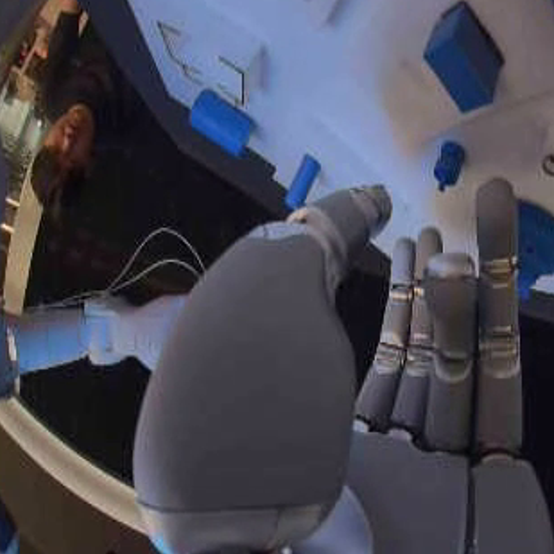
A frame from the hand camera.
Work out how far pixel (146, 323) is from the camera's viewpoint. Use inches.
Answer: ~15.9 in.
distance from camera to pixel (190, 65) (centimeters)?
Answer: ~14.6 cm.
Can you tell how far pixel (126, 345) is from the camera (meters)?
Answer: ~0.417 m.
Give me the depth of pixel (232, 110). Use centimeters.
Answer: ~20.8 cm.
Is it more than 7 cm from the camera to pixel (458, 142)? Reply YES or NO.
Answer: YES.
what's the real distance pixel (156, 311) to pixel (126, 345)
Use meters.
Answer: ~0.094 m.
